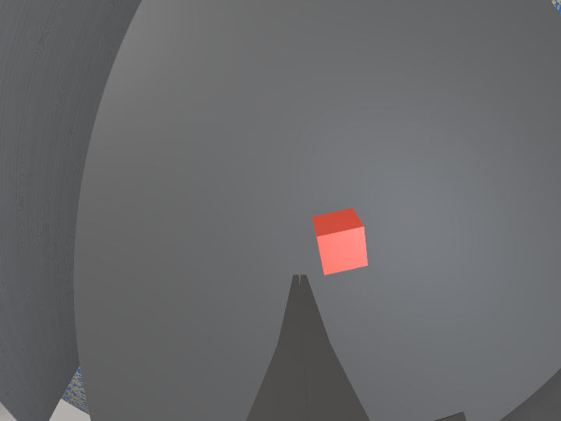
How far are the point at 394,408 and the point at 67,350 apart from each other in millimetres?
1268

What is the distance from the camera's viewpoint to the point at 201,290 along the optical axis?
237mm

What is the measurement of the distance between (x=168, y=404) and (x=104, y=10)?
744 millimetres

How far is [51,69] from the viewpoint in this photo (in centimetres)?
32.6

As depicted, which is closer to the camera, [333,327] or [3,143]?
[333,327]

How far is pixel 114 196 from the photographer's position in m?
0.202

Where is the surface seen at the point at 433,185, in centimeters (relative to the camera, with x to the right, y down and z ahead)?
(12.3, -2.0, 19.5)

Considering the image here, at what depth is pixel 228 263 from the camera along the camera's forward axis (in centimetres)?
22.5

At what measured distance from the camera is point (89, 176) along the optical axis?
0.638ft

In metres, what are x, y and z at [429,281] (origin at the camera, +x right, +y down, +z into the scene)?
(0.145, 0.069, 0.232)

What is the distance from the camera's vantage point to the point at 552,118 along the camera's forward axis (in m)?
0.163

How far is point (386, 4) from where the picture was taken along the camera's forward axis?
0.469 ft

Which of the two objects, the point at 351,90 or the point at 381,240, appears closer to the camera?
the point at 351,90

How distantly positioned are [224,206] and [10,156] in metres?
0.477

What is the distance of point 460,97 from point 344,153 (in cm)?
10.7

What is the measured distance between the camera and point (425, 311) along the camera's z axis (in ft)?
0.815

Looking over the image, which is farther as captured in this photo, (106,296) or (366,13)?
(106,296)
